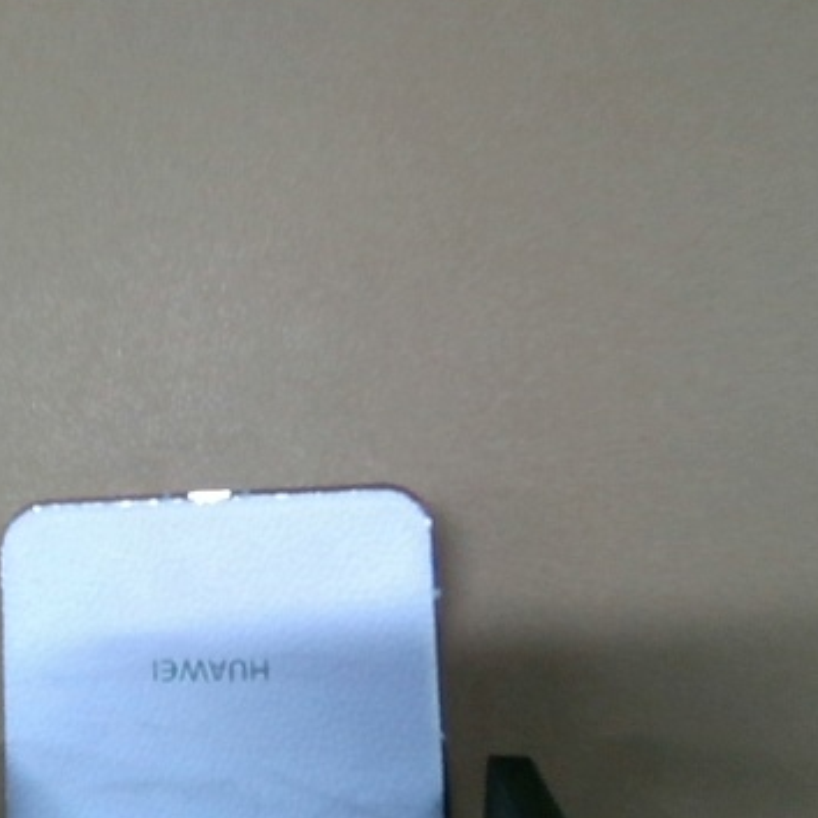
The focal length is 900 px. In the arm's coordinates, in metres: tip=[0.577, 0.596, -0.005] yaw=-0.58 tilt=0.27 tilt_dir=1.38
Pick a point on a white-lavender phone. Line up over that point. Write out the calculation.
White-lavender phone: at (228, 793)
Going straight down, the gripper lands at: (229, 777)
Error right in the image ~ 0.003 m
Error up in the image ~ 0.002 m
Image right, in the arm's axes = (cos(yaw), sin(yaw)) = (cos(-0.58), sin(-0.58)) = (0.836, -0.548)
Image up, in the arm's axes = (-sin(yaw), cos(yaw)) = (0.548, 0.836)
Move = error right * image right + error up * image up = 0.003 * (0.836, -0.548) + 0.002 * (0.548, 0.836) = (0.004, 0.000) m
Target = tip + move = (0.577, 0.596) + (0.004, 0.000) = (0.581, 0.596) m
Length of the move = sqrt(0.004**2 + 0.000**2) = 0.004 m
Already lined up (within 0.02 m)? 0.004 < 0.02, so yes
